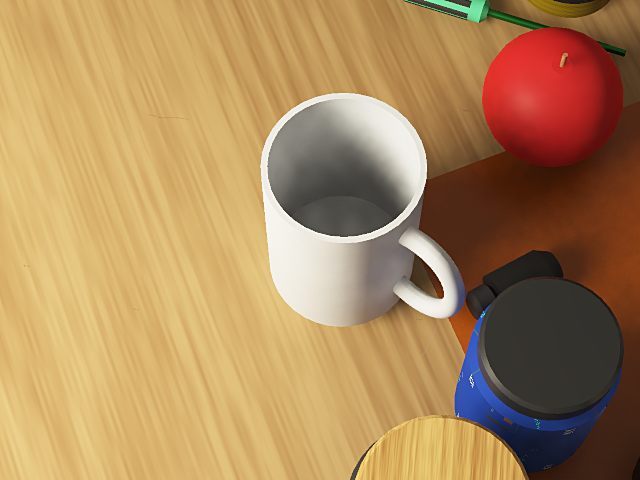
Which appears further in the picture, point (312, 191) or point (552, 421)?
point (312, 191)

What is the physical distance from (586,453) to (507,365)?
0.118m

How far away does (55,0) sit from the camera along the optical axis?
0.812 meters

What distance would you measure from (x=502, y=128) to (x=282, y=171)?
0.399ft

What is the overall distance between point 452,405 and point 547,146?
141mm

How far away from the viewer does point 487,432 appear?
602 millimetres

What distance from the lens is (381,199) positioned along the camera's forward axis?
2.449 feet

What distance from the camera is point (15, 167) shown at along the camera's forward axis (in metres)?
0.771

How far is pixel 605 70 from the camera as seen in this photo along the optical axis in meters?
0.722

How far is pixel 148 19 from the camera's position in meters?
0.807

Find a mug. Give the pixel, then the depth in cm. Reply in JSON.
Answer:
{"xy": [348, 193], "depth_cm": 75.6}

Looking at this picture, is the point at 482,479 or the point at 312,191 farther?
the point at 312,191

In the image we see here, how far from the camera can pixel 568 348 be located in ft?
2.032

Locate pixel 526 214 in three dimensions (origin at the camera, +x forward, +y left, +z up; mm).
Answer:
(759, -111, 14)

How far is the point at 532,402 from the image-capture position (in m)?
0.610

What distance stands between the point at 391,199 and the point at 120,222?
14.6cm

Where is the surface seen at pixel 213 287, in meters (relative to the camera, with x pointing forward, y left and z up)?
(0.744, 0.056, -0.025)

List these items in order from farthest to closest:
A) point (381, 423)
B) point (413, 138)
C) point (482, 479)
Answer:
point (381, 423)
point (413, 138)
point (482, 479)
